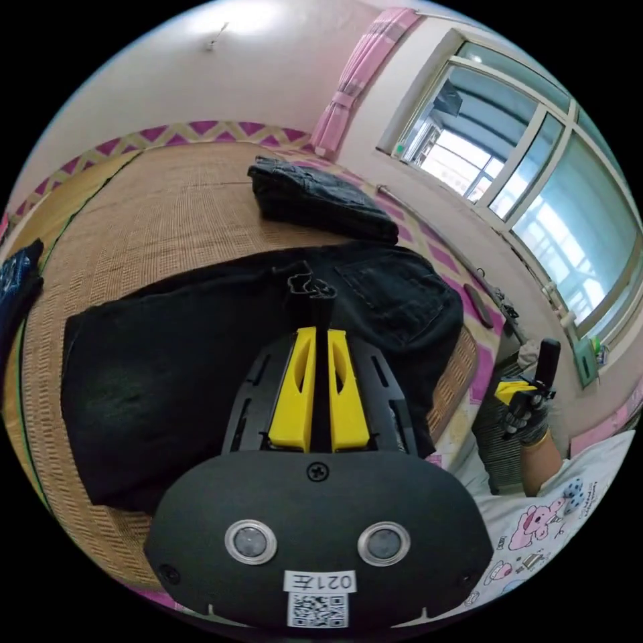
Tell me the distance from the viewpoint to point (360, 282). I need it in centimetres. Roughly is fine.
Looks like 31 centimetres.
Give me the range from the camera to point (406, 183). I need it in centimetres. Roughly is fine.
Point (406, 183) sits about 98 centimetres away.
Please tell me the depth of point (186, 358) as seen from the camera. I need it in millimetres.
154 millimetres from the camera.
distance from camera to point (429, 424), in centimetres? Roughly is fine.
24 centimetres.
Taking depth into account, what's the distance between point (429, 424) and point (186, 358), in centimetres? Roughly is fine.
I'd say 32 centimetres.
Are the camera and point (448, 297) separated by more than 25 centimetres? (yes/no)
yes
